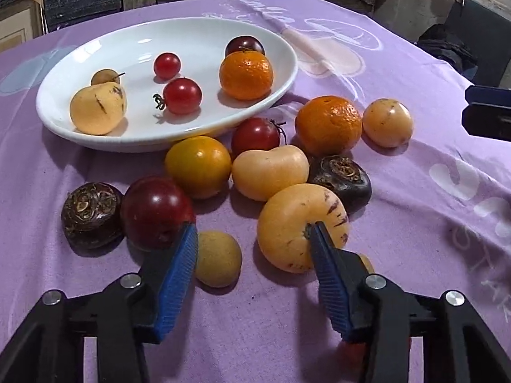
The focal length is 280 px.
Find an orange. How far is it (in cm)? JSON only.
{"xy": [328, 125], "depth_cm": 18.2}
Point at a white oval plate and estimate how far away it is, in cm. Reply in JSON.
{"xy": [144, 46], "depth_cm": 31.7}
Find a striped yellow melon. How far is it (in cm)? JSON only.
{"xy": [294, 229], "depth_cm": 12.5}
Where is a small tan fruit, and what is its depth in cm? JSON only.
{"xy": [219, 259], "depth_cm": 12.1}
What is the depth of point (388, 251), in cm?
14.9
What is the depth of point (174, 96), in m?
0.20
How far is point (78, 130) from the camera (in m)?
0.18
